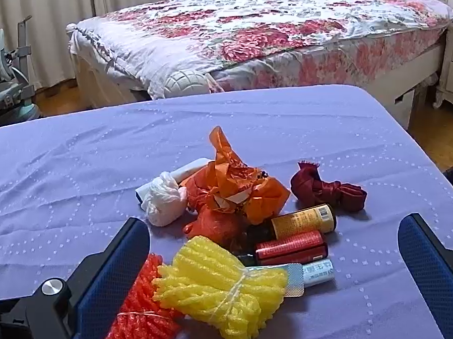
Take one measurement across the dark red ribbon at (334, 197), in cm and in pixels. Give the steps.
Physical size ≈ 6.8 cm
Endpoints: (293, 176), (360, 210)
Size in the image = sqrt((360 - 293)^2 + (210 - 176)^2) = 75 px
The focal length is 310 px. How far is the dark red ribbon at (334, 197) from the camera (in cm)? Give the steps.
Depth = focal length * physical size / size in the image = 310 * 6.8 / 75 = 28.1 cm
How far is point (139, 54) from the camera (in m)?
0.72
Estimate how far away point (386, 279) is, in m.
0.20
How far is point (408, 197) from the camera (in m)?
0.28
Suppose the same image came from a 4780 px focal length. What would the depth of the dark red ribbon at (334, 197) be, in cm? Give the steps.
Depth = focal length * physical size / size in the image = 4780 * 6.8 / 75 = 433.4 cm
